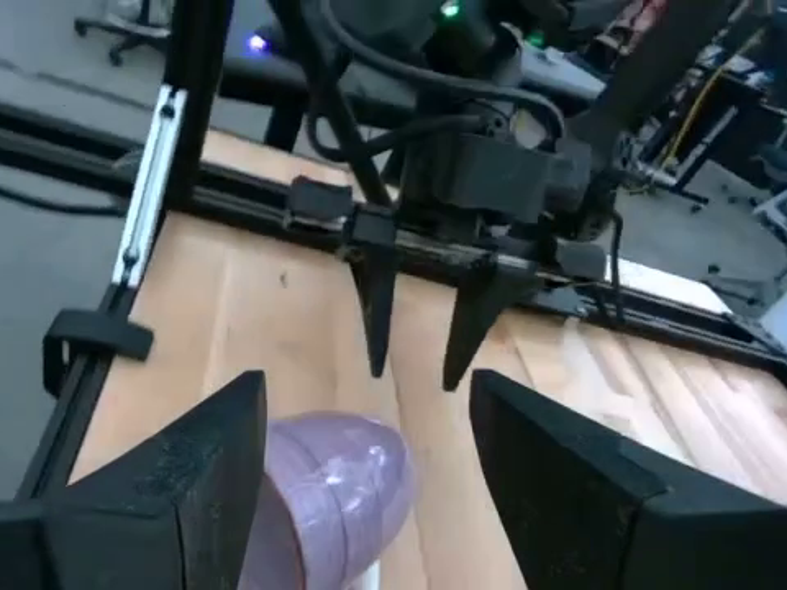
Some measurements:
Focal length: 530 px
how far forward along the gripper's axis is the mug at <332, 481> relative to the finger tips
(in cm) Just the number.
8.5
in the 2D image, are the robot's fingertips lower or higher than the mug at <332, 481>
higher
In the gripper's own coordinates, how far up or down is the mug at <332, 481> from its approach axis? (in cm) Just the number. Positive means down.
9.5
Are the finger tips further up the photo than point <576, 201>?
no
